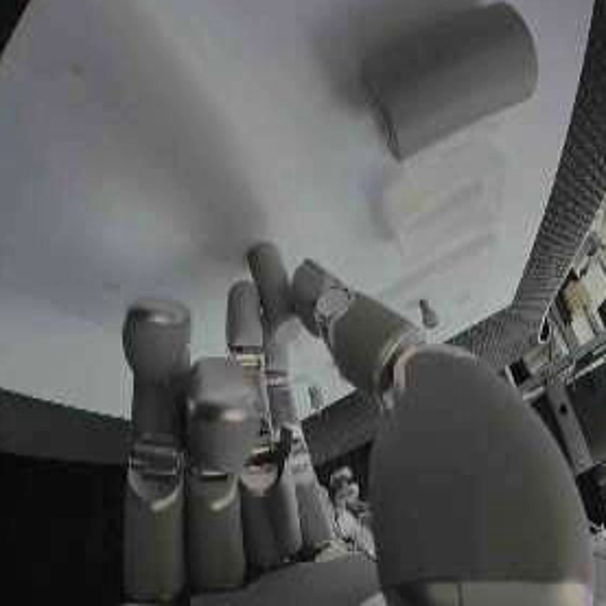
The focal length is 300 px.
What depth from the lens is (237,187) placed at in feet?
0.416

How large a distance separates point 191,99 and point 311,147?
51mm

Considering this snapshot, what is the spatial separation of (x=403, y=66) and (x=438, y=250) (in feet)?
0.396

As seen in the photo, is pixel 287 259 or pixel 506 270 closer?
pixel 287 259

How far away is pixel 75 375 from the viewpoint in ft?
0.556

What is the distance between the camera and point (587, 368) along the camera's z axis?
860mm

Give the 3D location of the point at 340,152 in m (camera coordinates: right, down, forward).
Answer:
(0.015, -0.055, 0.128)

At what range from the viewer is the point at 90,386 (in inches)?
7.21

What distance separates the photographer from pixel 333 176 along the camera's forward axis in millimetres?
137

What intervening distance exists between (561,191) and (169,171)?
0.268 metres

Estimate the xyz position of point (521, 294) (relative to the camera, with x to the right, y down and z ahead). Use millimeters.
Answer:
(271, -22, 308)

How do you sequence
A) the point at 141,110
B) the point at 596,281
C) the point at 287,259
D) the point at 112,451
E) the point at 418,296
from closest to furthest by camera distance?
the point at 141,110 → the point at 287,259 → the point at 418,296 → the point at 112,451 → the point at 596,281

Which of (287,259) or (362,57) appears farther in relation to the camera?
(287,259)

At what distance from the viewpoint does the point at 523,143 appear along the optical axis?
137mm

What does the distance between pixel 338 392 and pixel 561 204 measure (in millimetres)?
278

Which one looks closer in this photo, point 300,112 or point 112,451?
point 300,112

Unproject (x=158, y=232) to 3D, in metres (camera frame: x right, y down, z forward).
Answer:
(-0.066, -0.028, 0.128)

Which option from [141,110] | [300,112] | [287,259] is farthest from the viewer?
[287,259]

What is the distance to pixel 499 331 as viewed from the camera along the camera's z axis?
383 millimetres

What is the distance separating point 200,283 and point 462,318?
265 millimetres

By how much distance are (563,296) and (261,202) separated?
138.6 centimetres

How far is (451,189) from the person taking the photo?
154 mm

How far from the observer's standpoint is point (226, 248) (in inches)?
5.85
